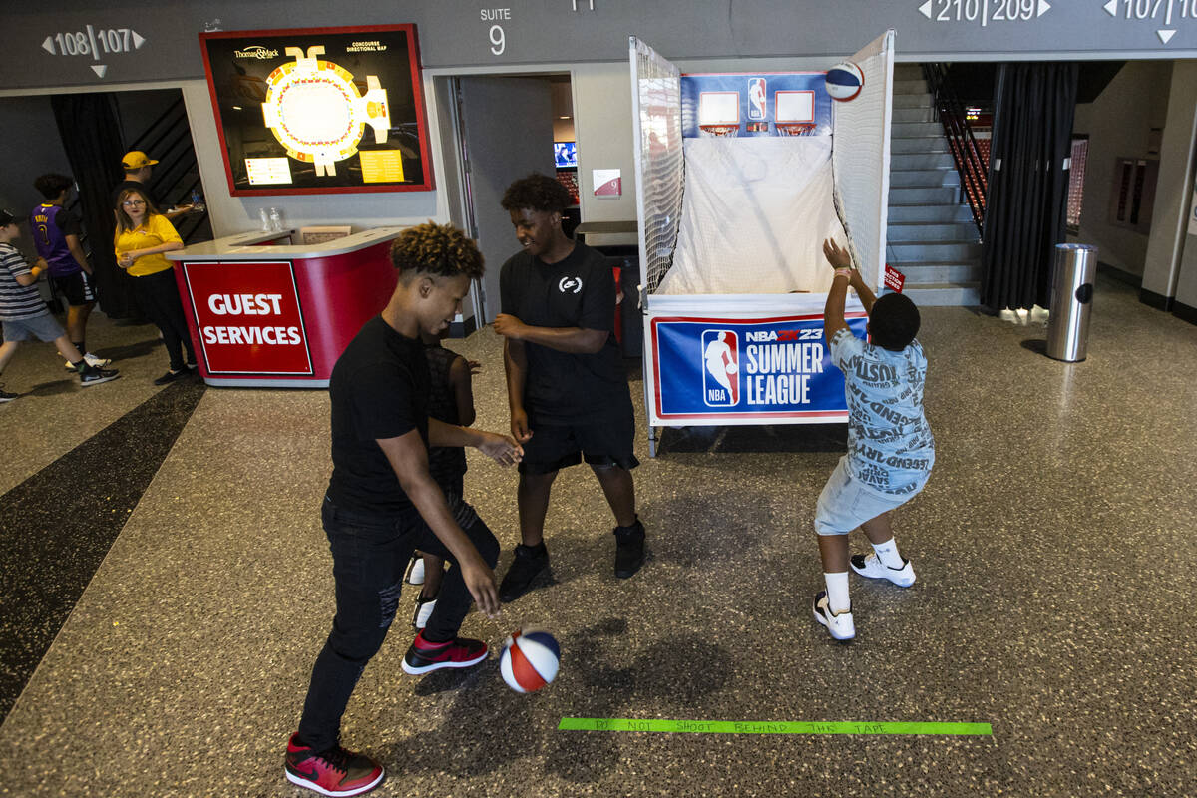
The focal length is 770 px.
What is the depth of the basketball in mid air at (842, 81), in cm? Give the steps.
Edge pixels: (844, 61), (844, 101)
True size ~ 20.3 cm
Apparent size = 101 - 61 = 40 px
Depth = focal length * true size / apparent size = 770 * 20.3 / 40 = 390.8 cm
